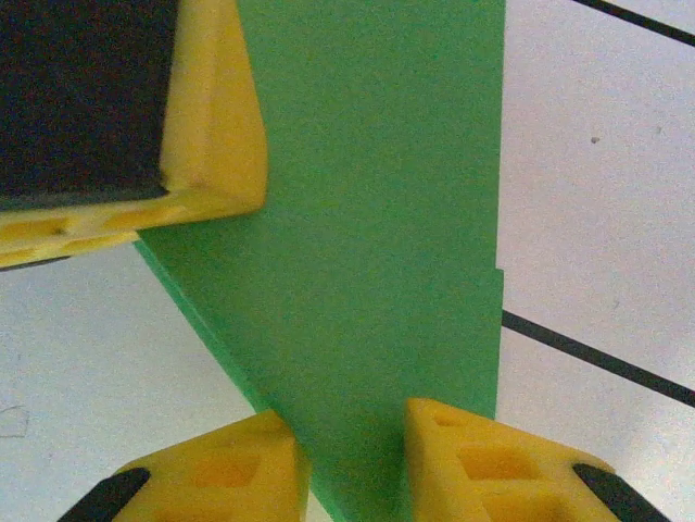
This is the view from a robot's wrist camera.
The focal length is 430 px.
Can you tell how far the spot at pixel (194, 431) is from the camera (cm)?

10.1 centimeters from the camera.

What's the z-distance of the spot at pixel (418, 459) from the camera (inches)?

3.0 inches, roughly.

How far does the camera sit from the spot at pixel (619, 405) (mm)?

Estimated at 105 millimeters.

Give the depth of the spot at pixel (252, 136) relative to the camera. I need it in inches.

Looks like 2.8 inches.

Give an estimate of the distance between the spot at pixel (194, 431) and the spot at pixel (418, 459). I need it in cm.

Close to 5.5 centimeters.

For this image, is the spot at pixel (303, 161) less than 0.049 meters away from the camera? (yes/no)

no

